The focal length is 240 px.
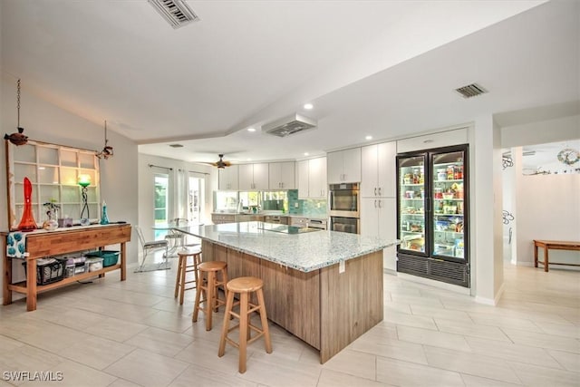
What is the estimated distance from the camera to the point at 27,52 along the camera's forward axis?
2.53 metres

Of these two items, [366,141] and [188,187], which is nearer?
[366,141]

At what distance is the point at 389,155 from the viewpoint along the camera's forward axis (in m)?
4.16

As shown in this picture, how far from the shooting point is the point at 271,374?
184 centimetres

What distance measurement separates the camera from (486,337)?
2316 mm

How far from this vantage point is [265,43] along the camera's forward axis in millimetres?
1988

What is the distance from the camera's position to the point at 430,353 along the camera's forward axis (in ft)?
6.86

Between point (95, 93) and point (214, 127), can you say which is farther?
point (214, 127)

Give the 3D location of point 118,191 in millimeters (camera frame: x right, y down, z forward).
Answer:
(-3178, -34, 4527)

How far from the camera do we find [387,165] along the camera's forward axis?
418cm

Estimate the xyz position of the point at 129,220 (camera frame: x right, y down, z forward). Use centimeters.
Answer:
(-310, 52, 471)

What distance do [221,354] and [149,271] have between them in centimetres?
314

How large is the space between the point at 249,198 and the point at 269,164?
1.34 m

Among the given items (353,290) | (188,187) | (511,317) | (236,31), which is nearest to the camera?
(236,31)

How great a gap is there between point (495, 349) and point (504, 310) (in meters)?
1.06

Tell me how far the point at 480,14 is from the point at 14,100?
16.7ft

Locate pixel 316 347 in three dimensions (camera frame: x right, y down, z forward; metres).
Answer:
(0.22, 1.28, 2.04)

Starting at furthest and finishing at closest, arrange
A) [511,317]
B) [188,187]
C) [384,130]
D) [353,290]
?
[188,187]
[384,130]
[511,317]
[353,290]

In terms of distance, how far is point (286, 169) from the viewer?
6.49m

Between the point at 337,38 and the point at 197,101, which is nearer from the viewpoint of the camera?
the point at 337,38

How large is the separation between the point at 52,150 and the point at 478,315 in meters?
6.09

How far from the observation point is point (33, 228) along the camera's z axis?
311 cm

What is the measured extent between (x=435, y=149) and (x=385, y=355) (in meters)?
2.85
